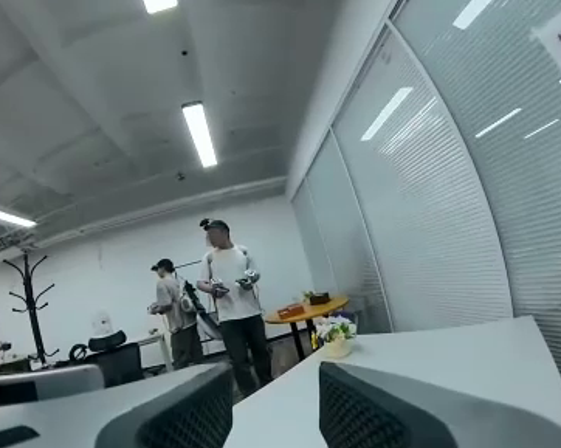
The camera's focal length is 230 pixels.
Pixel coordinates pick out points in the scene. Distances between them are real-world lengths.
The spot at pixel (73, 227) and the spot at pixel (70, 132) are 187.1cm apart.
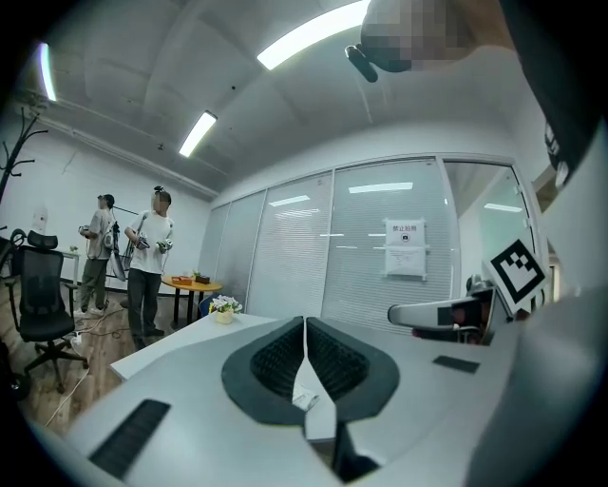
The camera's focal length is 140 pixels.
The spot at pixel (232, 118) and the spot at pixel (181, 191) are 202.7cm apart.
